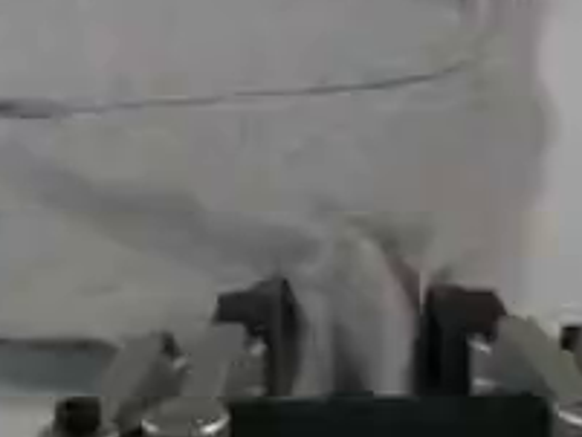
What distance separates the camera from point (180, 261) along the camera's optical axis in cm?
25.0

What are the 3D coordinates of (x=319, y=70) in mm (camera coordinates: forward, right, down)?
(324, 10, -51)

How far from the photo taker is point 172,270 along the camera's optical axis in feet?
0.81

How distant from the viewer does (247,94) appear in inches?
12.32

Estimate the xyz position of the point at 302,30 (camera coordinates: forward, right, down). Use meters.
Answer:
(0.347, 0.004, -0.069)

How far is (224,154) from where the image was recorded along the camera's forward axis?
0.28 metres

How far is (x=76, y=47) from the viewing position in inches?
13.29

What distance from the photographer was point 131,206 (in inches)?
10.25

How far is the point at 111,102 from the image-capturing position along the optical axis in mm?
309

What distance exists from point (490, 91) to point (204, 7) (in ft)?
0.38

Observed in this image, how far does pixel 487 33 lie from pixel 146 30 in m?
0.12

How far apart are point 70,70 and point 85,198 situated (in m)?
0.08

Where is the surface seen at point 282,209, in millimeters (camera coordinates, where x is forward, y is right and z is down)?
(260, -2, -3)

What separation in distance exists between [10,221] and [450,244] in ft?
0.38

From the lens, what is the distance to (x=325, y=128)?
0.968ft

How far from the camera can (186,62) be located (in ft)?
1.08
